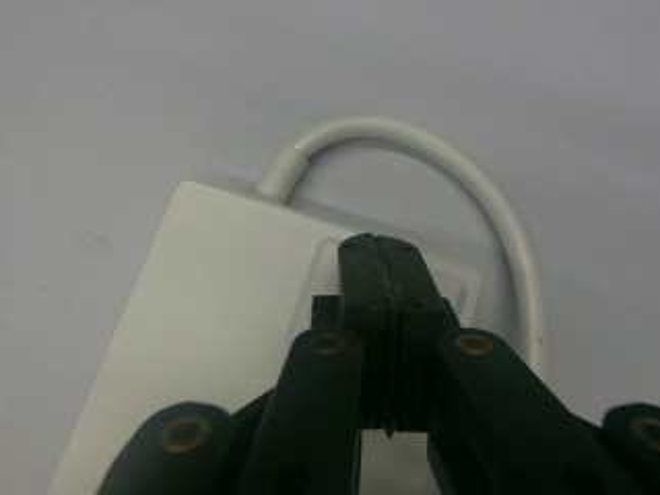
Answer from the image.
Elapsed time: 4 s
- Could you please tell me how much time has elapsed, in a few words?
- 4 seconds
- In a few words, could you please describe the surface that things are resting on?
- A plain, pale grey surface
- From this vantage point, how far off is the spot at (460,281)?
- roughly 0.106 metres
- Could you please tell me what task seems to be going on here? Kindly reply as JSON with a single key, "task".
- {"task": "reaching toward or touching a flat white object that has a cable attached"}
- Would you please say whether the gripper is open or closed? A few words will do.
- It is closed.
